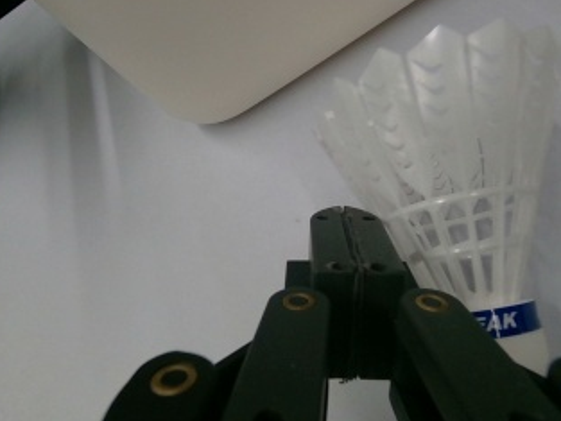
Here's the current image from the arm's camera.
The distance between the lens and the spot at pixel (241,51) is 0.14m.
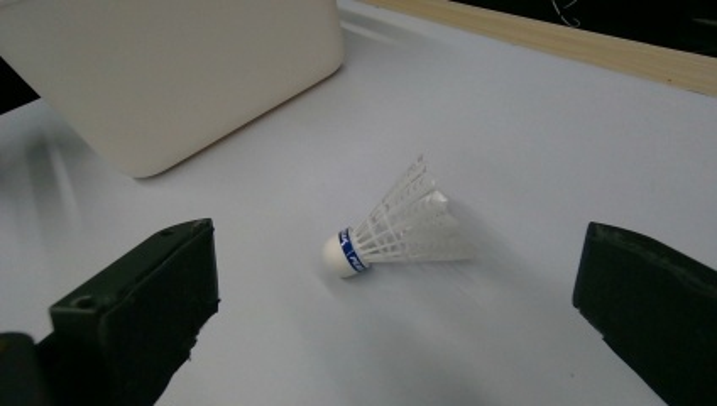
The distance between the lens and the spot at pixel (306,159) is 0.29m.
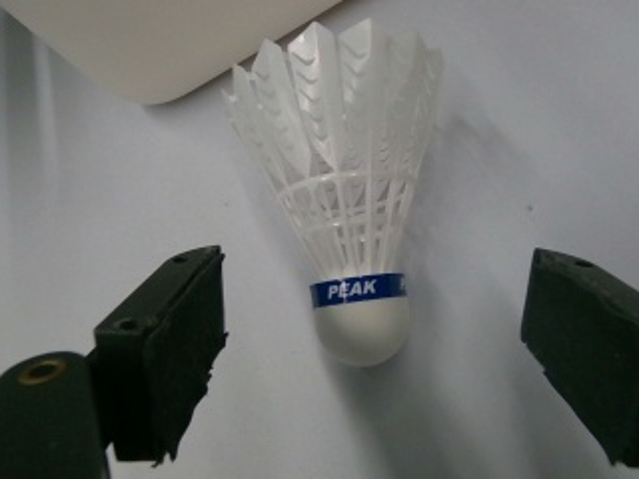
The distance between the lens and the spot at pixel (32,294) is 0.18m.
